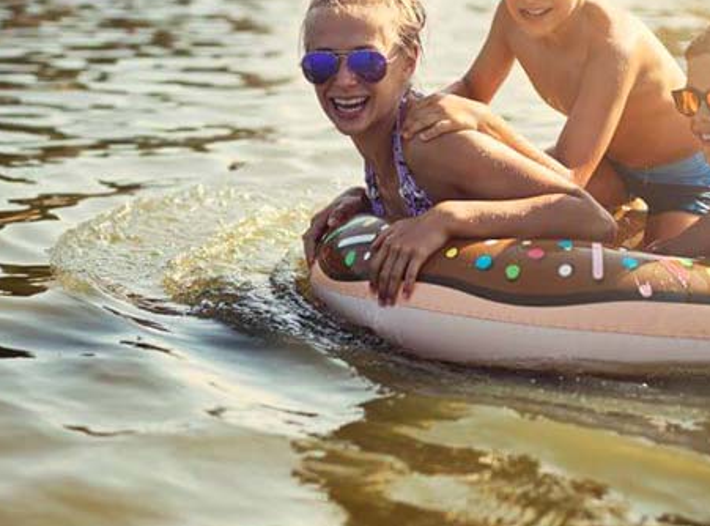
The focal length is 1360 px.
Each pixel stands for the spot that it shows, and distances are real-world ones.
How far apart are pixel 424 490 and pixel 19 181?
4890 mm

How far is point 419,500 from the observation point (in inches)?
129

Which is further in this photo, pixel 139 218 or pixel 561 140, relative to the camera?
pixel 139 218

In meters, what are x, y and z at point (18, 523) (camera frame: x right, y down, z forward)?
(-0.76, 0.59, 3.07)

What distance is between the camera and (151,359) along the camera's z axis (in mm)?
4409

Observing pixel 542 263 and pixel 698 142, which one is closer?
pixel 542 263

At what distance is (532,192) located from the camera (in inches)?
188

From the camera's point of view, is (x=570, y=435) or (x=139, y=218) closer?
(x=570, y=435)

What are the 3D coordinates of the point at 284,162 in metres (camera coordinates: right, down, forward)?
(-0.46, -0.64, 8.74)

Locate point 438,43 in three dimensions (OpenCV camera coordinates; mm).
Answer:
(1088, -2870, 17757)

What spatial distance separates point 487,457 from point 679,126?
267 cm

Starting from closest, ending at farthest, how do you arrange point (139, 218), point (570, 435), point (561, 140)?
1. point (570, 435)
2. point (561, 140)
3. point (139, 218)

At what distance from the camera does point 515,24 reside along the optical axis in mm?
5768

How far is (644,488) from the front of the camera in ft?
11.1

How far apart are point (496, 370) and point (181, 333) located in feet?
3.68

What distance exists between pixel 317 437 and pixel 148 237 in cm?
290

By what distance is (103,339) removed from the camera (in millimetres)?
4633

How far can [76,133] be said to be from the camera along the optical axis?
9580 mm

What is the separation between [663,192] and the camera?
19.7 ft

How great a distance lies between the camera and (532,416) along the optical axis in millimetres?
3935

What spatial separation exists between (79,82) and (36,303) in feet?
25.6

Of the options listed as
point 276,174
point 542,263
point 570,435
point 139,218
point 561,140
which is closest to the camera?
point 570,435

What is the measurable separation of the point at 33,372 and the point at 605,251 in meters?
1.92
